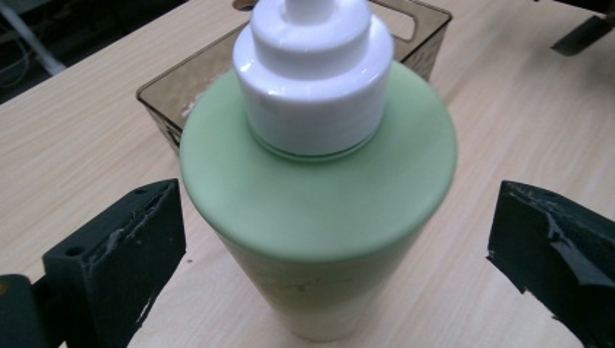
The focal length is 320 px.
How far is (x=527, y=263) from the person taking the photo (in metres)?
0.077

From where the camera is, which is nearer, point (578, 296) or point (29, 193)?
point (578, 296)

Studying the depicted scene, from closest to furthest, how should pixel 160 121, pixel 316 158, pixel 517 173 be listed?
pixel 316 158, pixel 160 121, pixel 517 173

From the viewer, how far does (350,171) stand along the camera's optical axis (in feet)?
0.269

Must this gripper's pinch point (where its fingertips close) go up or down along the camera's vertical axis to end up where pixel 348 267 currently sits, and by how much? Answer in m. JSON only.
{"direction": "down", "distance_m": 0.017}

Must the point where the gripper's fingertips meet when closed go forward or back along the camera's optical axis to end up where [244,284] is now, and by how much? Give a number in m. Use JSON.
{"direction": "forward", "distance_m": 0.133}

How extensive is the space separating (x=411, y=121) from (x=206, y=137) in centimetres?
5.9

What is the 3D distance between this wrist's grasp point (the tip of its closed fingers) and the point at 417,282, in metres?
0.167

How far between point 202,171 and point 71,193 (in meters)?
0.294

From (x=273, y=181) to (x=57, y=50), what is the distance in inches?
75.04

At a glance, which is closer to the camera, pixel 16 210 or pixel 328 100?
pixel 328 100

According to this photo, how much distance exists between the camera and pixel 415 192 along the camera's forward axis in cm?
7.9

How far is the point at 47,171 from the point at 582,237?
411 mm

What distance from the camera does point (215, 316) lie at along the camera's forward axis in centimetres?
23.3

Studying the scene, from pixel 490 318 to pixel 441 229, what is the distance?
0.071 metres

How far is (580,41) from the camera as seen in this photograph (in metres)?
0.297

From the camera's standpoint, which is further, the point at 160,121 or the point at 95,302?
the point at 160,121

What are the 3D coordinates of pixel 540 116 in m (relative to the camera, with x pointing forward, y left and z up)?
(0.327, -0.246, 0.059)

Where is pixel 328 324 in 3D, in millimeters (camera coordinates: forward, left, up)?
(150, -11, -72)

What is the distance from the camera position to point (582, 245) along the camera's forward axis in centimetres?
6.4

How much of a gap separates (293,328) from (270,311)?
46mm

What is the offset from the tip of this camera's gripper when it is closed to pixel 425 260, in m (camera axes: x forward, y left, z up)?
(0.137, -0.085, -0.063)

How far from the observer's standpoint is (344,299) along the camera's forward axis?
11.0 centimetres

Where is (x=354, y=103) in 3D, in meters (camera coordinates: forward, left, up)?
(0.068, -0.010, 0.015)

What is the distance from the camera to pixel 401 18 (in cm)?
40.7

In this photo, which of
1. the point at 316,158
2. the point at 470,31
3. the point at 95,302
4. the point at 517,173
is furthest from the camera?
the point at 470,31

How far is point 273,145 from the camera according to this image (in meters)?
0.082
